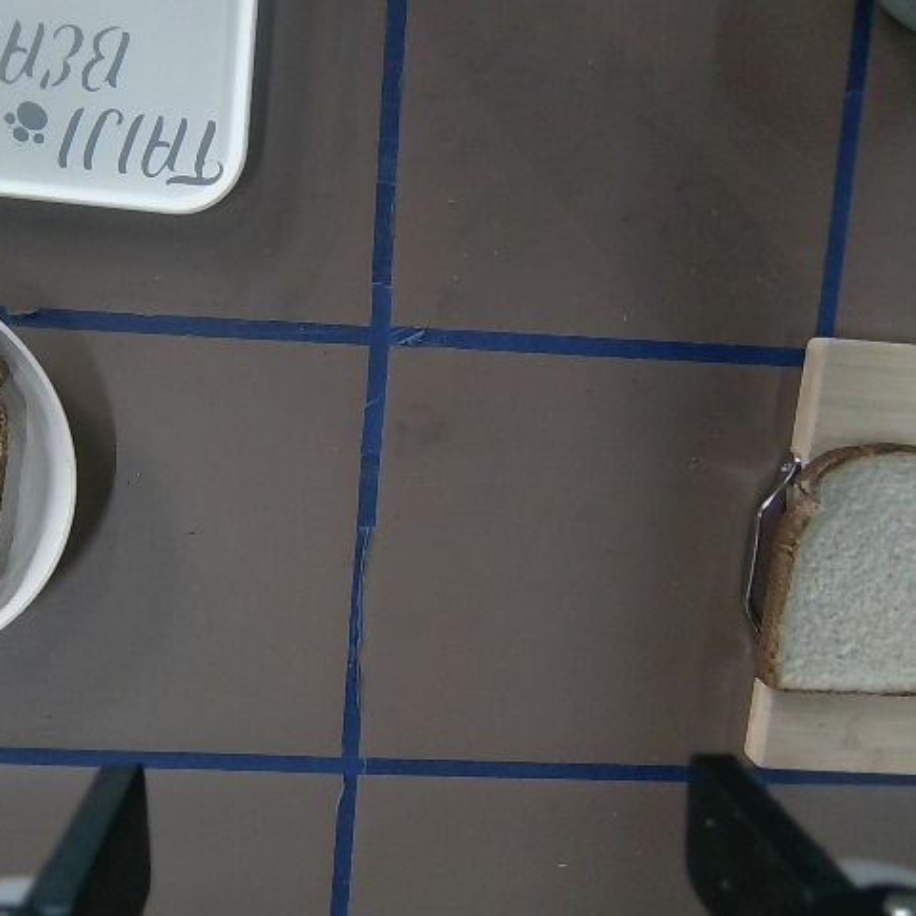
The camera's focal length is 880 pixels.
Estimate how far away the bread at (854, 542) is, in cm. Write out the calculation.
Physical span ≈ 13.2 cm
Endpoints: (854, 447), (854, 691)
Span in the image = 691 - 447 = 244 px
Distance = focal length * physical span / span in the image = 880 * 13.2 / 244 = 47.6 cm
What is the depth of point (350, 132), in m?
0.443
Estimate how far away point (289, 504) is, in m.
0.471
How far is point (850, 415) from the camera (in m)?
0.463
